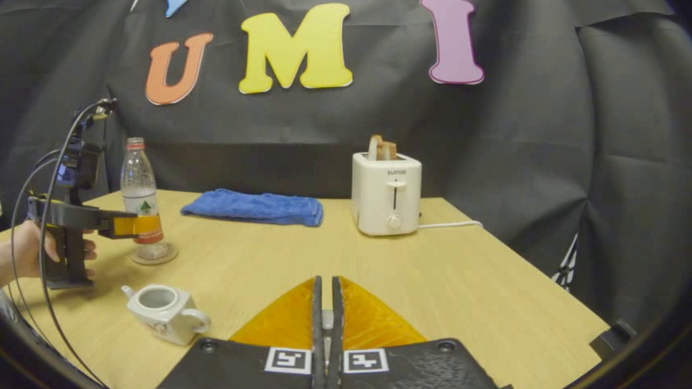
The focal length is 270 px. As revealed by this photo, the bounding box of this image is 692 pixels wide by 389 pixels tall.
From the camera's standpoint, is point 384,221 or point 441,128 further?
point 441,128

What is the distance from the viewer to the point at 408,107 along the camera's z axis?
633mm

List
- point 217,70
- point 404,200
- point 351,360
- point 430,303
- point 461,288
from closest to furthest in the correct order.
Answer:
point 351,360, point 430,303, point 461,288, point 404,200, point 217,70

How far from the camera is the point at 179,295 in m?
0.206

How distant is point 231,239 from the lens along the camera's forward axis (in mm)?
483

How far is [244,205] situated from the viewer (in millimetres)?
630

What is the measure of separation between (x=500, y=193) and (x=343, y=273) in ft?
1.740

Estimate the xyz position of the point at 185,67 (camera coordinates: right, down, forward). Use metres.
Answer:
(-0.580, -0.503, 0.693)

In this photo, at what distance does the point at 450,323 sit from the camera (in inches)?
9.95

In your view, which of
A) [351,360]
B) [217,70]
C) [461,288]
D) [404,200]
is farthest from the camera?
[217,70]

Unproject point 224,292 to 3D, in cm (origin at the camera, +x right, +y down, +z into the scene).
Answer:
(-16.4, 16.1, 30.9)

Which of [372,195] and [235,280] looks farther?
[372,195]

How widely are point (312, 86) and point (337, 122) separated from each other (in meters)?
0.141

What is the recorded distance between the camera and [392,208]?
0.498 meters

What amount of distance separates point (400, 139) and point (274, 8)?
63.4 centimetres

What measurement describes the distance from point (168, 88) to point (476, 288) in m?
1.097

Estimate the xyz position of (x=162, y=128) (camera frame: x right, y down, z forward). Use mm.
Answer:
(-670, -252, 739)

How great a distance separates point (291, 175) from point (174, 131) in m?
0.478

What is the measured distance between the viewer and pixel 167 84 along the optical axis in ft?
2.331

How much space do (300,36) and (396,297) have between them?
77.4cm

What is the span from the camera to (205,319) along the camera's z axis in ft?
0.640

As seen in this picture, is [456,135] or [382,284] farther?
[456,135]

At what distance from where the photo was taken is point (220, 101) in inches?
27.81
